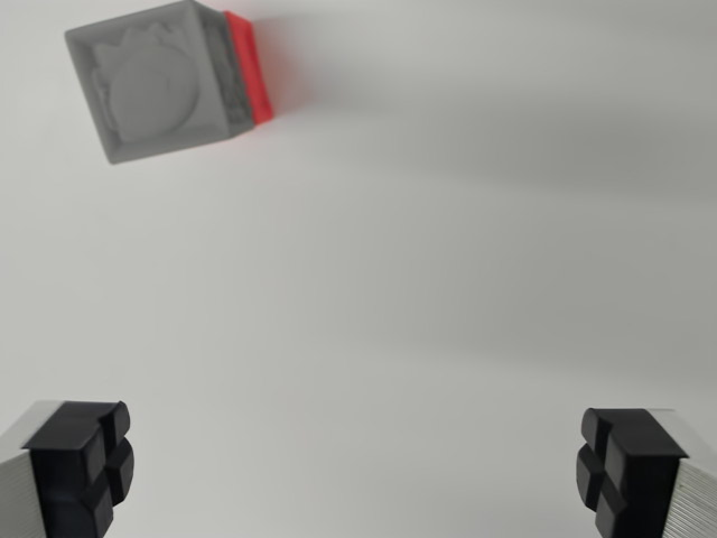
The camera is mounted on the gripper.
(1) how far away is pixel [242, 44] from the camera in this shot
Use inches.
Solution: The camera is separated from pixel [242, 44] by 11.6 in.
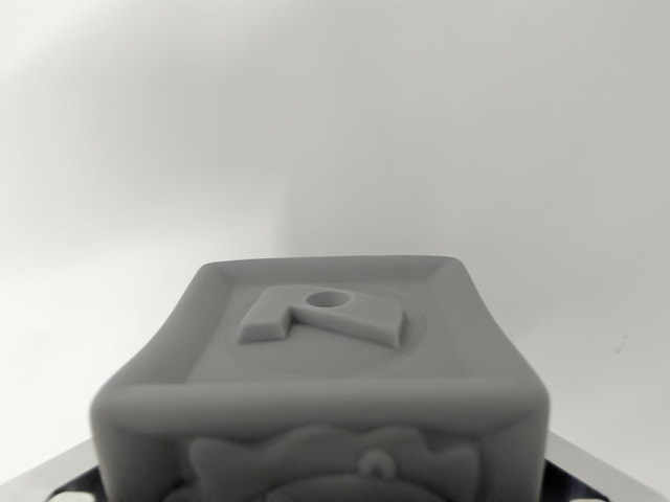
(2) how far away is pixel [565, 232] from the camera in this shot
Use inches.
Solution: The camera is separated from pixel [565, 232] by 5.3 in.
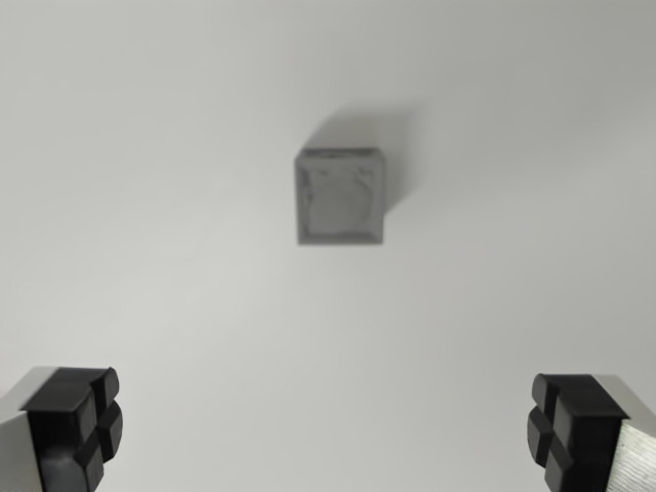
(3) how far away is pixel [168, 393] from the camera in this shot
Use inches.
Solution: The camera is separated from pixel [168, 393] by 16.2 in.
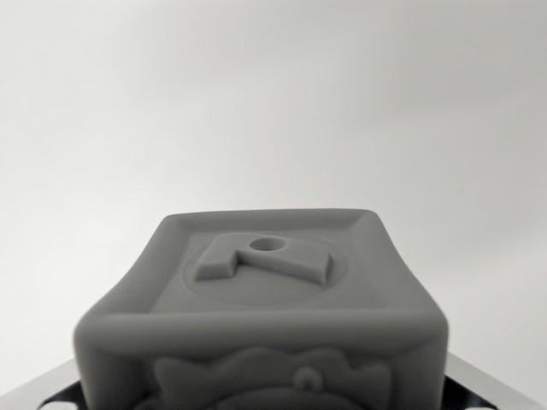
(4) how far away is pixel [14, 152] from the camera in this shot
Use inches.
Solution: The camera is separated from pixel [14, 152] by 9.3 in.
